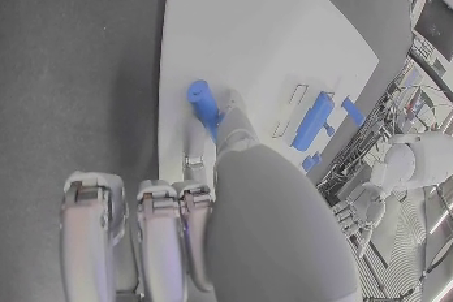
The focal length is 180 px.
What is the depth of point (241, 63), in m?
0.115
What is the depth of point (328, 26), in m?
0.136
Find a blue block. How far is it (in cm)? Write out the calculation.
Pixel: (319, 112)
Endpoints: (297, 148), (328, 97)
Size in the image = sqrt((328 - 297)^2 + (148 - 97)^2) = 60 px
Real size ≈ 6.1 cm
Depth = focal length * real size / size in the image = 180 * 6.1 / 60 = 18.3 cm
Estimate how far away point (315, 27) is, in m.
0.128
